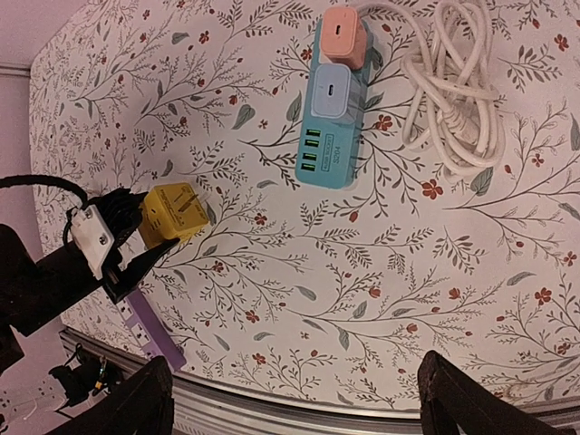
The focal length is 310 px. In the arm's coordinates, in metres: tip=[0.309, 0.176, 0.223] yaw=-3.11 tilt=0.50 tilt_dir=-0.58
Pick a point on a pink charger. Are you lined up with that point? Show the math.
Pink charger: pixel (343, 37)
Where the gripper would land: (383, 237)
Offset right in the image ~ -0.018 m
Offset up in the image ~ 0.166 m
Image right, in the arm's axes = (cos(yaw), sin(yaw)) = (cos(-3.11), sin(-3.11)) = (-1.000, -0.032)
Image up, in the arm's axes = (-sin(yaw), cos(yaw)) = (0.032, -1.000)
Move = offset right * image right + offset up * image up = -0.018 * (-1.000, -0.032) + 0.166 * (0.032, -1.000) = (0.023, -0.165) m
Goal = tip + move = (0.309, 0.176) + (0.023, -0.165) = (0.332, 0.011) m
Distance to move = sqrt(0.023**2 + (-0.165)**2) = 0.167 m
Lined up (within 0.02 m)? 0.167 >= 0.02, so no
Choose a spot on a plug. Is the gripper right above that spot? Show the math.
Plug: pixel (173, 213)
Where the gripper would land: (383, 237)
Offset right in the image ~ -0.209 m
Offset up in the image ~ 0.023 m
Image right, in the arm's axes = (cos(yaw), sin(yaw)) = (cos(-3.11), sin(-3.11)) = (-1.000, -0.032)
Image up, in the arm's axes = (-sin(yaw), cos(yaw)) = (0.032, -1.000)
Move = offset right * image right + offset up * image up = -0.209 * (-1.000, -0.032) + 0.023 * (0.032, -1.000) = (0.210, -0.016) m
Goal = tip + move = (0.309, 0.176) + (0.210, -0.016) = (0.519, 0.160) m
Distance to move = sqrt(0.210**2 + (-0.016)**2) = 0.211 m
Lined up (within 0.02 m)? 0.211 >= 0.02, so no
